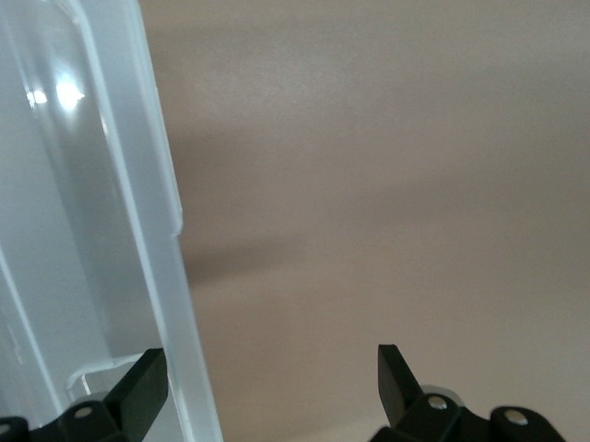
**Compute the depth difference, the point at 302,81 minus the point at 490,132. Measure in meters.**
roughly -0.047 m

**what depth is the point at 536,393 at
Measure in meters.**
roughly 0.445 m

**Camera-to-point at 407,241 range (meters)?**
roughly 0.348 m

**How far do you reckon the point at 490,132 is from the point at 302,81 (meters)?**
roughly 0.186 m

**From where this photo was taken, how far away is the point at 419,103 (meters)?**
roughly 0.312 m

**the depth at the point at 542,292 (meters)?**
roughly 0.402 m

